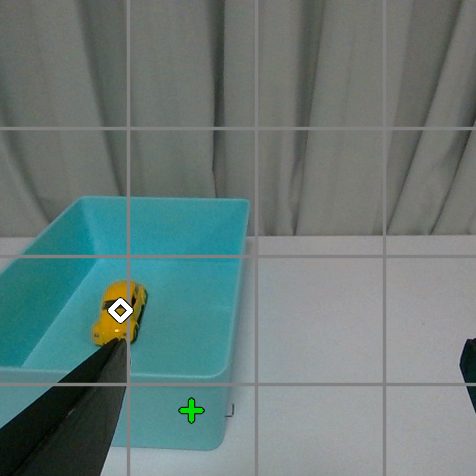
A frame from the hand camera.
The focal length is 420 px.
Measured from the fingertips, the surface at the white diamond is 14.8in away.
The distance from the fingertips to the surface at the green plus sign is 9.6in.
